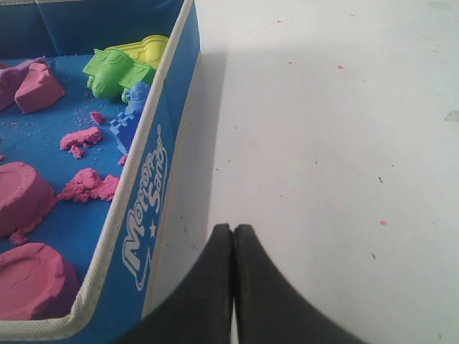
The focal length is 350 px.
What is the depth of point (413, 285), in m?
0.23
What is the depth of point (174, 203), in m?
0.30
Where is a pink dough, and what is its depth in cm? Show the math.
Location: (27, 200)
Edges: (27, 165), (27, 232)
Size in the image = 232 - 165 = 67 px
True size ~ 5.9 cm
Depth = focal length * true size / size in the image = 350 * 5.9 / 67 = 30.8 cm
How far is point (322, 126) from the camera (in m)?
0.36
